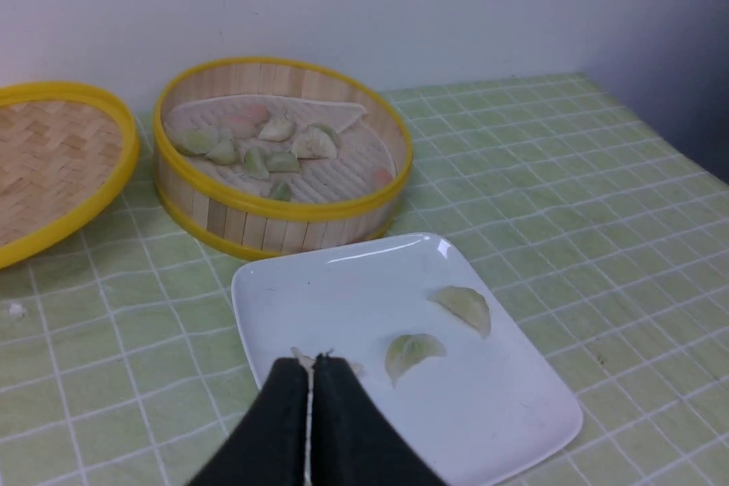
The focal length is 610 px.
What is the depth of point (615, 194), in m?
0.74
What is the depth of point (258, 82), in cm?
69.2
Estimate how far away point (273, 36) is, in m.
0.69
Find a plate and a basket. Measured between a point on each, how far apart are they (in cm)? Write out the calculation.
Plate: pixel (481, 409), depth ≈ 47.0 cm
Basket: pixel (253, 227), depth ≈ 52.5 cm
Gap in the image plane ≈ 22.9 cm
Depth gap = 52.5 - 47.0 = 5.5 cm
Distance = √(gap in the image plane² + depth gap²) = √(22.9² + 5.5²) = 23.6 cm
